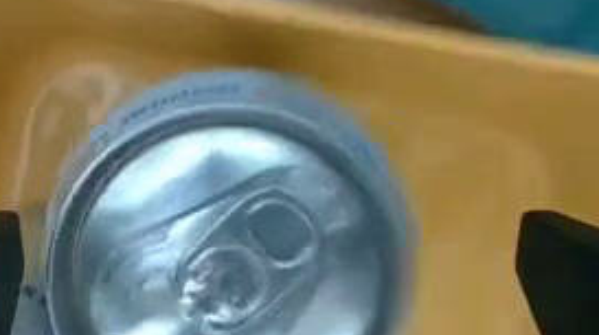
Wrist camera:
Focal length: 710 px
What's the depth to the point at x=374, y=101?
21.9 centimetres
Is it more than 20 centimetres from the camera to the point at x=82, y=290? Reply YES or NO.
NO
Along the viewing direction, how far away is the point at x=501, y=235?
23.6 centimetres
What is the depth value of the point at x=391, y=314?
11.5 centimetres
